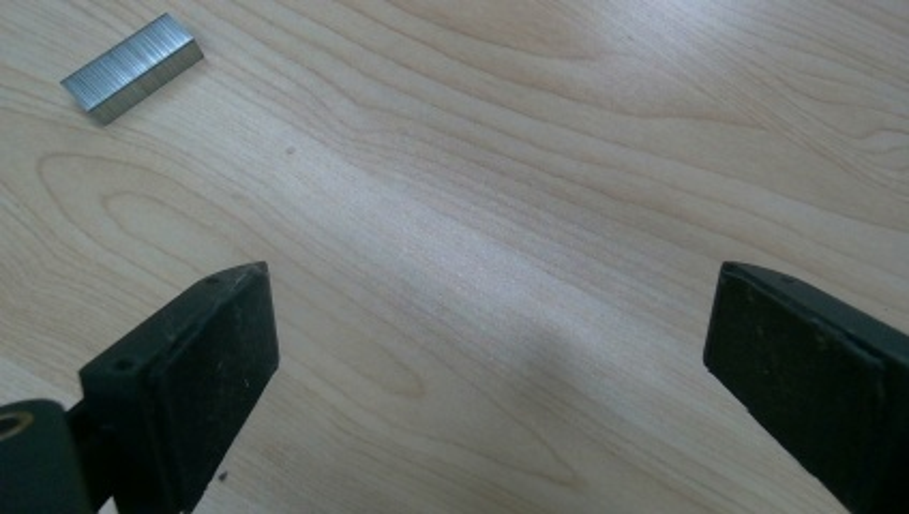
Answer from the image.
How long is the staples seen at column 131, row 67 in reality? A rough figure will do.
36 mm

Depth to the staples seen at column 131, row 67, please. A rough figure will do.
132 mm

